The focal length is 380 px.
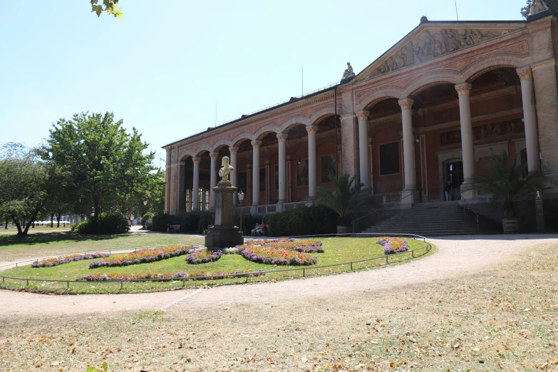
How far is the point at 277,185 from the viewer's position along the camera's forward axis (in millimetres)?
42094

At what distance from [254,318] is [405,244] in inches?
353

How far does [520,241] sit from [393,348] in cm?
1165

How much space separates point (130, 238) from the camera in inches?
1177

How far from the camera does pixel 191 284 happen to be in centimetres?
943

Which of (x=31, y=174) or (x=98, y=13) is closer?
(x=98, y=13)

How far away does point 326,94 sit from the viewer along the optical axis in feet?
97.6

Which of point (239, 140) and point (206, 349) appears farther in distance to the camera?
point (239, 140)

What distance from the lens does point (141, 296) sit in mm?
8422

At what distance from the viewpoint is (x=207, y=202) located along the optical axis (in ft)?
171

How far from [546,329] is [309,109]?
27.6m

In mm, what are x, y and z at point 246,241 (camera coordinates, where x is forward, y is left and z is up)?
(18766, 1615, -2756)

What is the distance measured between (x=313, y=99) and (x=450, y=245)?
1947 cm

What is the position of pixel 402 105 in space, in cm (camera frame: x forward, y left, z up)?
(2548, -825, 541)

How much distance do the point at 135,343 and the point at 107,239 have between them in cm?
2676

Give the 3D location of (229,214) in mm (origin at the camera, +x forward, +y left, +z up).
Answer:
(15250, 1968, -1155)

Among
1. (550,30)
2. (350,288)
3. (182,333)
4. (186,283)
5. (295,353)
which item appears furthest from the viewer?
(550,30)

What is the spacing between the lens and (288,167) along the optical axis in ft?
132

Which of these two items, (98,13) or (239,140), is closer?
(98,13)

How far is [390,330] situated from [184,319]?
10.5 feet

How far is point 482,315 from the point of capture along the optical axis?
5.51 metres

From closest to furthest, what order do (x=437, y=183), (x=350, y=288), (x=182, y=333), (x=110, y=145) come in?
1. (x=182, y=333)
2. (x=350, y=288)
3. (x=437, y=183)
4. (x=110, y=145)

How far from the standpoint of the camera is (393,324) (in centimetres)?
532
